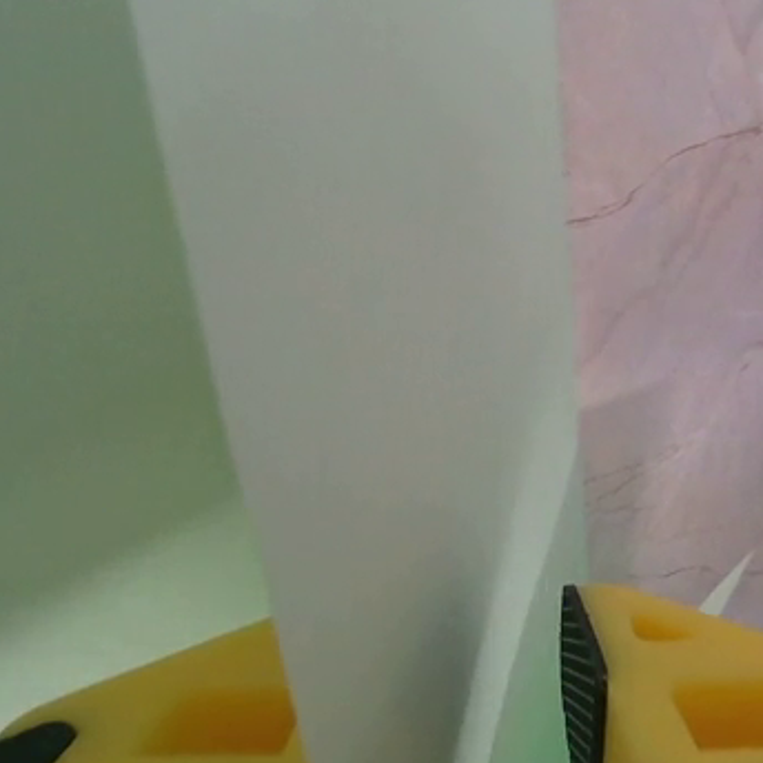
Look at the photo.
**Which direction along each gripper axis, and how far, to get the fingertips on the paper located at (x=347, y=41)? Give it in centimeters. Return JSON. Count right and up and forward as positive.**
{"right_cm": -1.6, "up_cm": 5.5, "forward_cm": 3.8}

